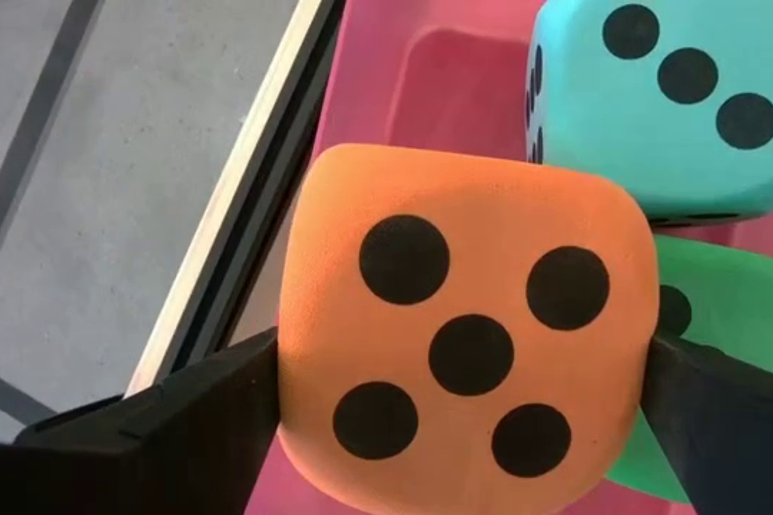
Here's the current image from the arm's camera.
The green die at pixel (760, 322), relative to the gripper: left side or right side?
Right
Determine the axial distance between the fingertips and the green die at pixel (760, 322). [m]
0.012 meters
